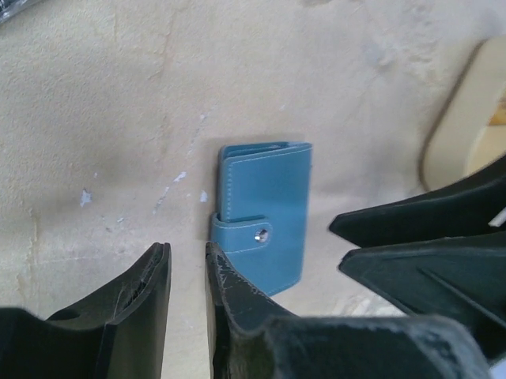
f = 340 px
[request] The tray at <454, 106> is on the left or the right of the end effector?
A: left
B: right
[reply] B
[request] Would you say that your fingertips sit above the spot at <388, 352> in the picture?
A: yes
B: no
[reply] A
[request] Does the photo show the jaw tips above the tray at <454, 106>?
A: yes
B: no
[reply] B
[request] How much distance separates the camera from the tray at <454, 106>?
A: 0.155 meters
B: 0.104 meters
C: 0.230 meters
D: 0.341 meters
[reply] D
